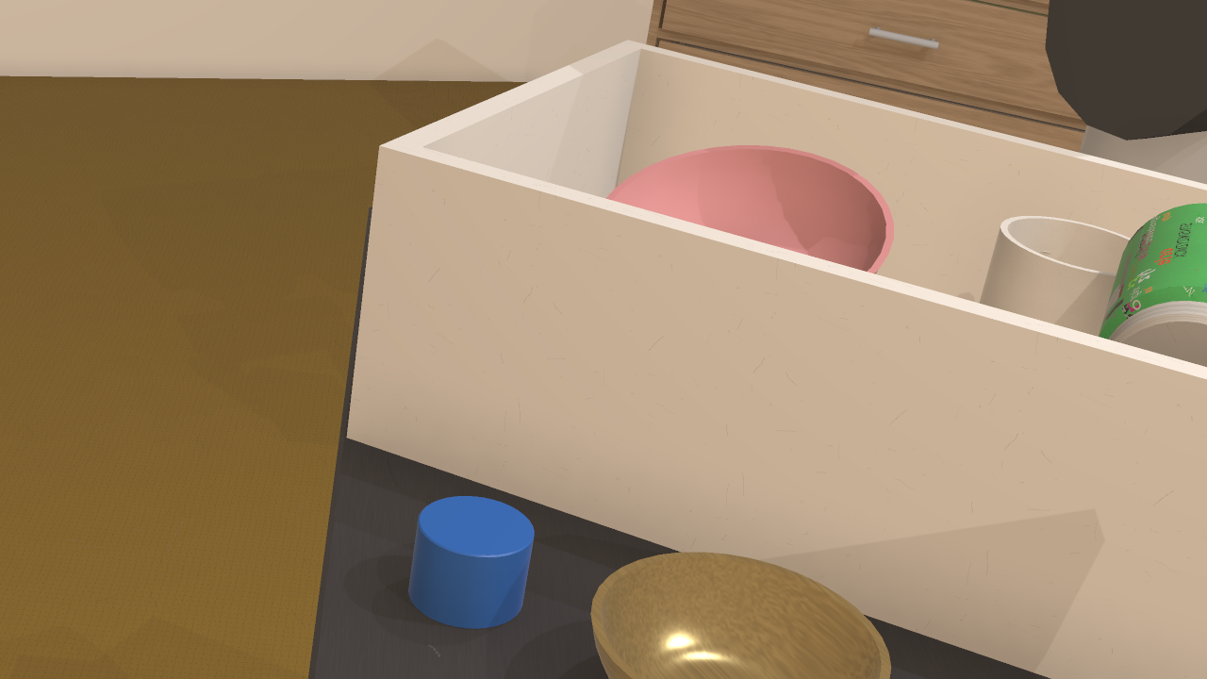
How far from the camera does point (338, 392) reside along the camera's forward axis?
2.295 meters

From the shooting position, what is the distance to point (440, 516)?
1.731 feet

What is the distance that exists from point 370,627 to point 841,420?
173 millimetres

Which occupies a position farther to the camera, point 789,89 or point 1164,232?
point 789,89

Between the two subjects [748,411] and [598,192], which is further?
[598,192]

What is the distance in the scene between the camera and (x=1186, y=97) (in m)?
0.743

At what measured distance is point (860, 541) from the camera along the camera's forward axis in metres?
0.560

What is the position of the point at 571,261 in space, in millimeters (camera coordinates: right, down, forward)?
(-11, -28, 567)

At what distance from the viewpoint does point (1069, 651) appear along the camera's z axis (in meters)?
0.544

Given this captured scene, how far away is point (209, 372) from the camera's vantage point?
2.288 m

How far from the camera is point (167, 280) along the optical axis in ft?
8.403

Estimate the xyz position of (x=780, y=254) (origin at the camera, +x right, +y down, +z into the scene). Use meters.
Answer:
(0.060, -0.029, 0.542)

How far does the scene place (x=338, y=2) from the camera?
373.3 cm

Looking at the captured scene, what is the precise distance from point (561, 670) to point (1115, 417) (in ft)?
0.640

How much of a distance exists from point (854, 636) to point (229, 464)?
5.409ft

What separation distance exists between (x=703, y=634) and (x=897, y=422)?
0.097 metres

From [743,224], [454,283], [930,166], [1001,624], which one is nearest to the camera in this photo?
[1001,624]
